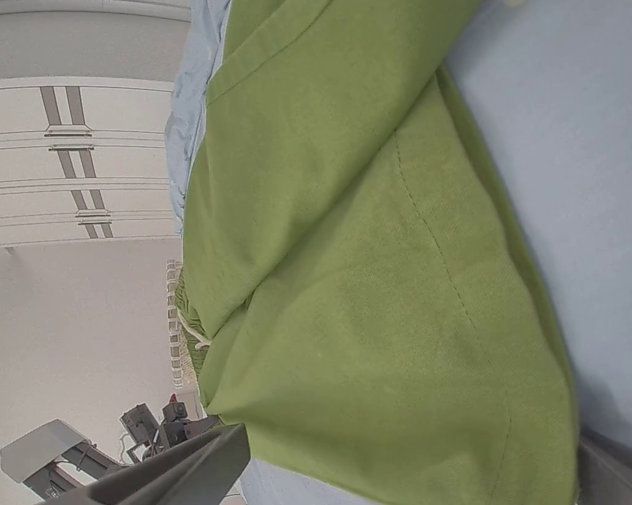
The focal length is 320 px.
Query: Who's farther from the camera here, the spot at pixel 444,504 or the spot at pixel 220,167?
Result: spot at pixel 220,167
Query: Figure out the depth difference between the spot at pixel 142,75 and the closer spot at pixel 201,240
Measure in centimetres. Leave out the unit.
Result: 98.5
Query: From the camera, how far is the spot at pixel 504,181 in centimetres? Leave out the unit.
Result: 7.3
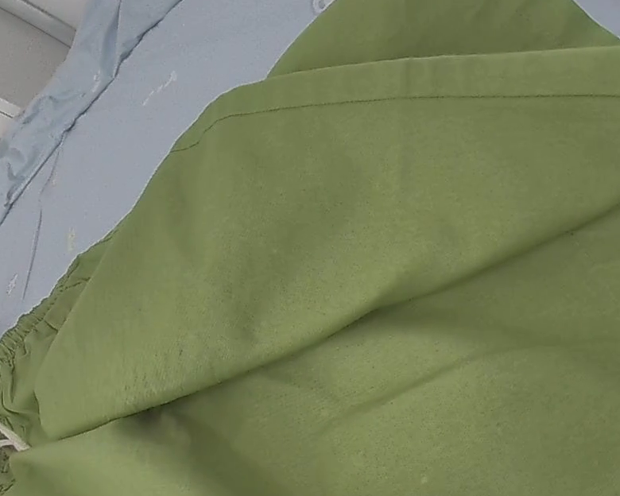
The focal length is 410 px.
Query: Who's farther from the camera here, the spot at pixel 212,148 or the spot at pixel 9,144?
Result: spot at pixel 9,144
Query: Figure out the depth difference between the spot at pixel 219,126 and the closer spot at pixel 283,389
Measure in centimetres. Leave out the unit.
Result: 2.8
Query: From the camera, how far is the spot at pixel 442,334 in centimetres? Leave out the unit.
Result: 14.2
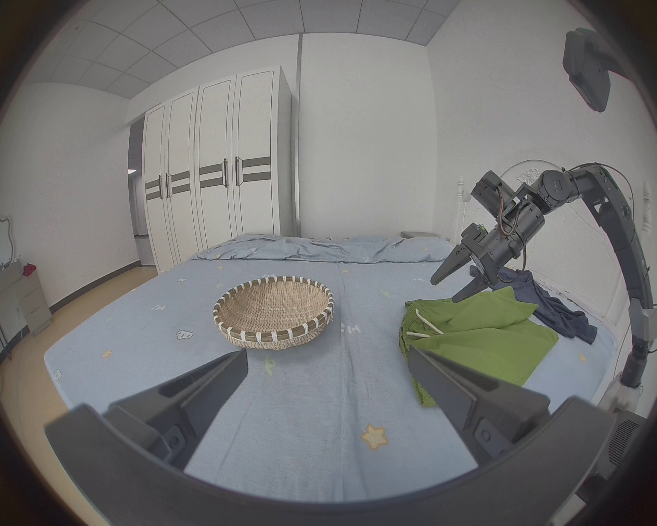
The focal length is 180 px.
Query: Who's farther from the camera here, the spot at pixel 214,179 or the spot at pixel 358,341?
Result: spot at pixel 214,179
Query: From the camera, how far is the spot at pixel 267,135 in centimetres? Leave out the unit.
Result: 116.0
